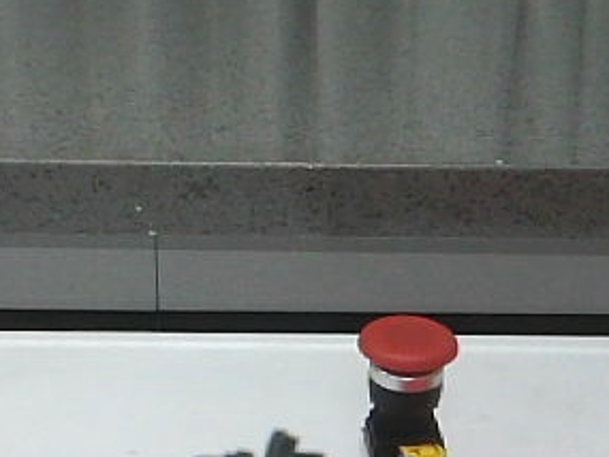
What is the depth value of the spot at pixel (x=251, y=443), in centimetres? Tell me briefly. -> About 46.7cm.
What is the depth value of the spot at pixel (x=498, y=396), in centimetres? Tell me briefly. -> About 51.3cm.
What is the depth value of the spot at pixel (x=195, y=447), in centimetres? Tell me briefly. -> About 46.3cm.
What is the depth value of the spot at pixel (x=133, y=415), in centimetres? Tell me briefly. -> About 48.4cm.
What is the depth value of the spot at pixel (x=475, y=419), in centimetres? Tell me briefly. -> About 49.4cm.
